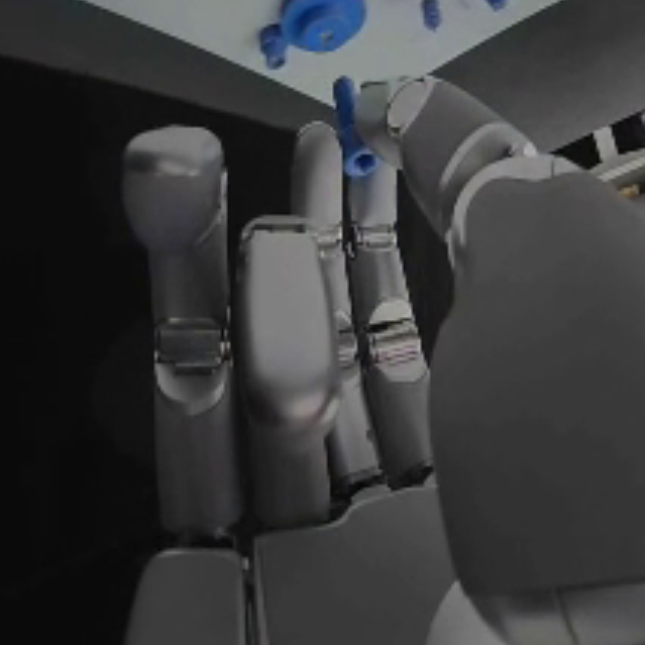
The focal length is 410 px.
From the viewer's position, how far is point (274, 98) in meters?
0.352

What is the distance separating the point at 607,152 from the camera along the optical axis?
1.278m

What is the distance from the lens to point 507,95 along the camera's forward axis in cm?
42.4

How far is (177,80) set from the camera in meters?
0.299

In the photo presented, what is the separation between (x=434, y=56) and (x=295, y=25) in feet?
0.476

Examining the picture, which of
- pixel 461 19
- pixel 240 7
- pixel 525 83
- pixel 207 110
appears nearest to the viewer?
pixel 240 7

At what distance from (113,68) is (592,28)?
44.6 centimetres

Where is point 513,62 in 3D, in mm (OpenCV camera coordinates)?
(192, -223, 356)

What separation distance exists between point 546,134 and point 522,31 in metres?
0.319

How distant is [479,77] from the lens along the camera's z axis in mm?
376

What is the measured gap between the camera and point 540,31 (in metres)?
0.311

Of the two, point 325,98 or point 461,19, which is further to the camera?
point 325,98

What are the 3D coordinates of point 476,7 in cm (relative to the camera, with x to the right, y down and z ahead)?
(11.1, -20.1, 26.3)

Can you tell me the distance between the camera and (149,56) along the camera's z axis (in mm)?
266

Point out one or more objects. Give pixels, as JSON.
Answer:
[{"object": "small blue peg", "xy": [349, 137]}]

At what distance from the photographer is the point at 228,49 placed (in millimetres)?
276

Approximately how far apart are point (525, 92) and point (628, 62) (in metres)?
0.153
